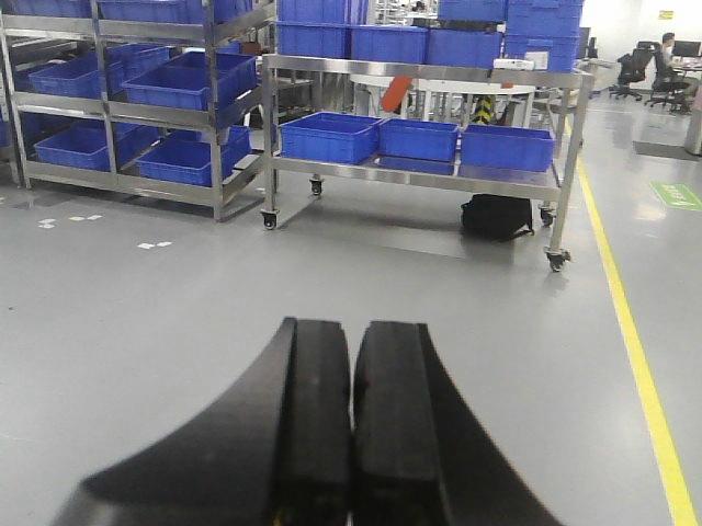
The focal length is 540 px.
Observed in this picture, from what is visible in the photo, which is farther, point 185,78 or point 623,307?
point 185,78

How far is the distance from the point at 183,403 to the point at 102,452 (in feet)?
0.759

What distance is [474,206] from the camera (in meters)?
2.830

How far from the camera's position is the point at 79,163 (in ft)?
9.656

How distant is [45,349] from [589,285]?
2.074m

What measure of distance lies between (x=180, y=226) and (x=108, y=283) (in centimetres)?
65.6

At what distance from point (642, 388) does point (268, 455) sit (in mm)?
1882

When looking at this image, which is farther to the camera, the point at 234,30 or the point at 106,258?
the point at 234,30

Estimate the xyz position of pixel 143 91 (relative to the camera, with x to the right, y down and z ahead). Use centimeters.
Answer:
(-95.6, -72.2, 265.3)

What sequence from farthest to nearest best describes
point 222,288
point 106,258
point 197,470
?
point 106,258 > point 222,288 > point 197,470

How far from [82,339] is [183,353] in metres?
0.337

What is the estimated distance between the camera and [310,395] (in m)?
0.090

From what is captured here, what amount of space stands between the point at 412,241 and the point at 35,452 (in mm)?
1823

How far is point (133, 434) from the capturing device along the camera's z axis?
134.7 centimetres

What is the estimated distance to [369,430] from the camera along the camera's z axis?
3.14 inches

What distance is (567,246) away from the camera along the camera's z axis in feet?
9.011

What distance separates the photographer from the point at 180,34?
2.543 metres

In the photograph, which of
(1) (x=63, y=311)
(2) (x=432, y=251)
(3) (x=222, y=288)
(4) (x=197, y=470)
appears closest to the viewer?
(4) (x=197, y=470)

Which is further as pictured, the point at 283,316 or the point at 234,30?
the point at 234,30

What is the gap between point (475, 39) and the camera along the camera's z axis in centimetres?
235.6

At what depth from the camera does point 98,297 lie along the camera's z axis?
199.1 centimetres

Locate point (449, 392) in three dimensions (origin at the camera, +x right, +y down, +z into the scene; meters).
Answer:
(0.018, 0.026, 0.091)

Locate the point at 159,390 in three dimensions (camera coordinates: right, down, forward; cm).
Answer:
(-49.8, 41.9, 150.7)
